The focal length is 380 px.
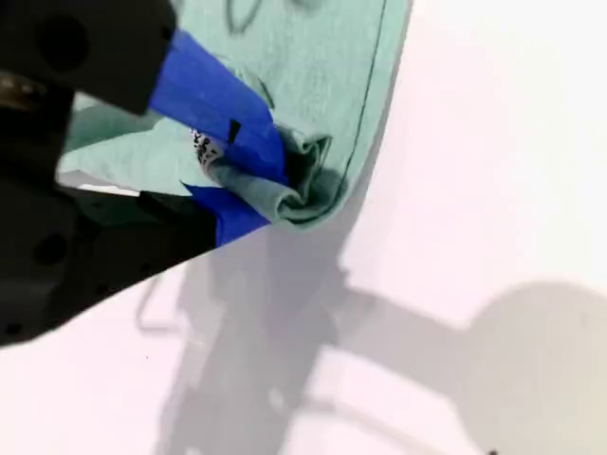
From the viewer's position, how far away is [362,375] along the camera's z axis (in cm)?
9.4

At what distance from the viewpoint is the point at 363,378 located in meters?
0.094
